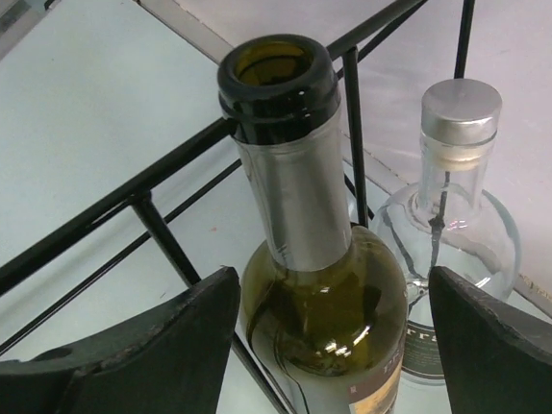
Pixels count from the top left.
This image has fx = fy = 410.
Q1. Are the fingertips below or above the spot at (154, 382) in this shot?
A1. above

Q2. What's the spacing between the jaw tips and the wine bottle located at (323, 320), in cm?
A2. approximately 1.8 cm

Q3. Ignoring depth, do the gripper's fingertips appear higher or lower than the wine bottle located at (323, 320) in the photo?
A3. higher

